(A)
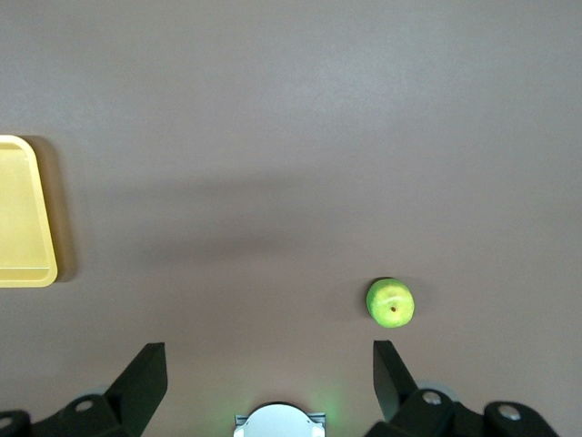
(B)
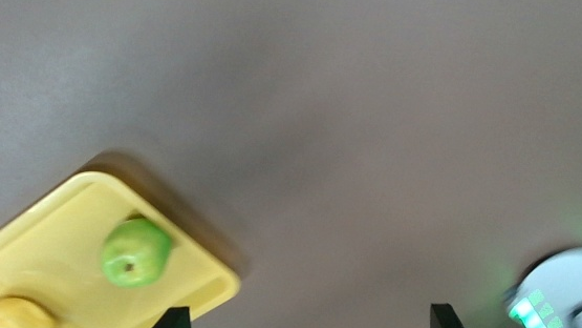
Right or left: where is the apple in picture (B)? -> left
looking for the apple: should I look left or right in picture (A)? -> right
